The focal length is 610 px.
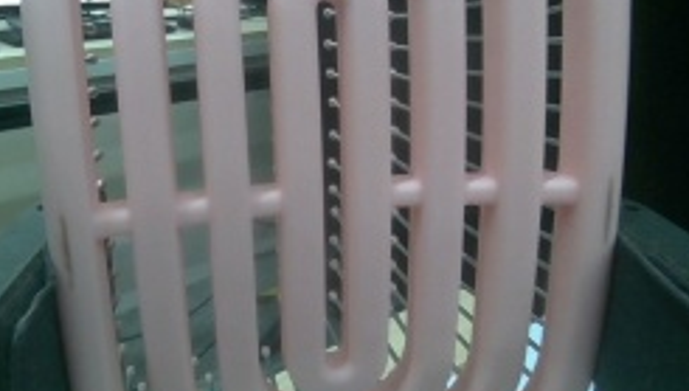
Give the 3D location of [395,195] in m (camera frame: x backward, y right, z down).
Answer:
(-0.074, 0.006, 0.000)

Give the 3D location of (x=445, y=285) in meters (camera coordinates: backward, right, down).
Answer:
(-0.078, 0.012, 0.011)

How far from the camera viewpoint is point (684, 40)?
104.2cm

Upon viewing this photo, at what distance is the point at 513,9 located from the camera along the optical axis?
0.236ft

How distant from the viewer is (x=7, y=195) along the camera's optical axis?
127.0 cm

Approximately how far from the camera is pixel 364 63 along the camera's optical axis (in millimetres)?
70

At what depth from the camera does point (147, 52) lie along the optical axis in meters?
0.07

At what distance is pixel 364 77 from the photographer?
0.07m

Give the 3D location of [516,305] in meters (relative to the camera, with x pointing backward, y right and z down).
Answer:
(-0.081, 0.022, 0.014)

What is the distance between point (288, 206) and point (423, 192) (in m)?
0.02

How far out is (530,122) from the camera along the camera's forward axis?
0.07 meters

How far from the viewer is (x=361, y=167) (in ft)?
0.24

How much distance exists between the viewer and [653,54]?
3.540ft
